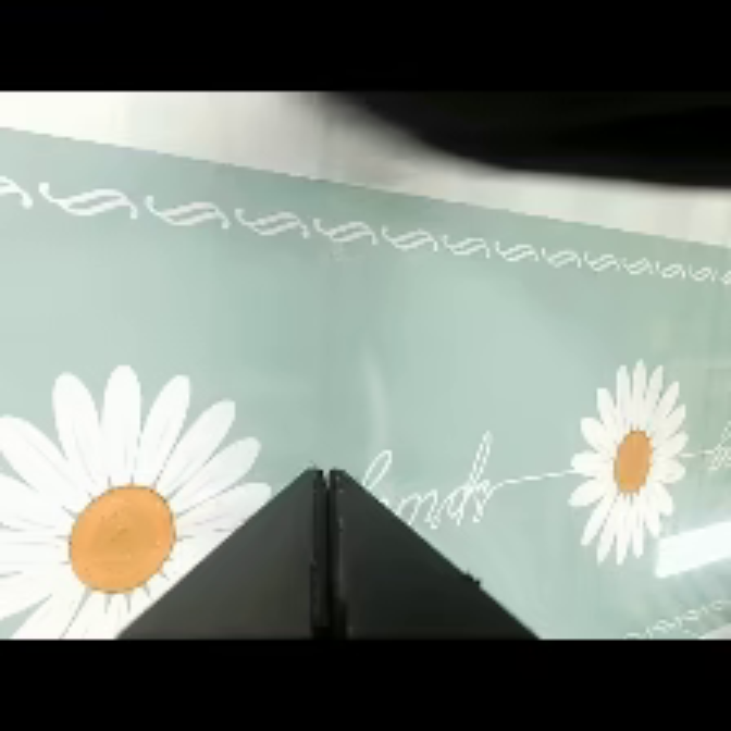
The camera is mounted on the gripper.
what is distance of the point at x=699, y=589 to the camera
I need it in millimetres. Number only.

523

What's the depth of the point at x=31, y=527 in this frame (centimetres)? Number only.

24.6

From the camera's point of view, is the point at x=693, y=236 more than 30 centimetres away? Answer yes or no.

yes

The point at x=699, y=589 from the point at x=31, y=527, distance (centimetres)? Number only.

44.6

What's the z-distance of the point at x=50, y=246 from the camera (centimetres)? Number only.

24.2

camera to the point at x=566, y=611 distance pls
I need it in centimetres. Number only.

43.2

